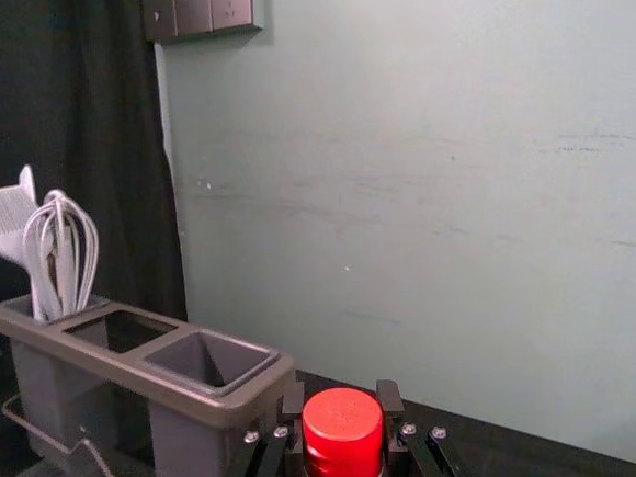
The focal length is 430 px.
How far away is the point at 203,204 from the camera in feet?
3.046

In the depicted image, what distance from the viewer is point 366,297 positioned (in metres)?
0.804

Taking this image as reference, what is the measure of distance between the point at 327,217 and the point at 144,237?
413mm

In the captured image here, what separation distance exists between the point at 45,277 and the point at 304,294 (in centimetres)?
60.0

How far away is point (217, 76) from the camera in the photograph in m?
0.841

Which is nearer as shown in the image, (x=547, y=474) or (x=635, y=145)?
(x=547, y=474)

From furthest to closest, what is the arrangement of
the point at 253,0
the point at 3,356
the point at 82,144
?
the point at 82,144 → the point at 253,0 → the point at 3,356

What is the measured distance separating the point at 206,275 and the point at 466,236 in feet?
1.851

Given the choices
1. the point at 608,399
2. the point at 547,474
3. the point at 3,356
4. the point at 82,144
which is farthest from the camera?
the point at 82,144

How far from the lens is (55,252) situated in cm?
29.0

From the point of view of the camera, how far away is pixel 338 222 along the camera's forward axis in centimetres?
79.5

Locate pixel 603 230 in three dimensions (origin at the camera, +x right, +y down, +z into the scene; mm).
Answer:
(405, -11, 614)

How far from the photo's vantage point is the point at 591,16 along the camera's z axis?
1.864 ft

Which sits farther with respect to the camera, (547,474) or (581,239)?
(581,239)

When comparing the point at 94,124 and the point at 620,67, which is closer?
the point at 620,67

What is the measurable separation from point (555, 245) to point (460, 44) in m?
0.331

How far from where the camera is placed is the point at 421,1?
2.137 feet

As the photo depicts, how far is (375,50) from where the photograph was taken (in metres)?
0.698

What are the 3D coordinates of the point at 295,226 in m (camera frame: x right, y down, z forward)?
(-0.044, -0.023, 0.837)

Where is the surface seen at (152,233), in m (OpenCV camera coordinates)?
(-0.356, -0.012, 0.924)

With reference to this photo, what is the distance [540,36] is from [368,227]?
38.1 cm

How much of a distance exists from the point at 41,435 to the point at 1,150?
63.4cm

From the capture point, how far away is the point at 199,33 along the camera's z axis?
2.626 feet
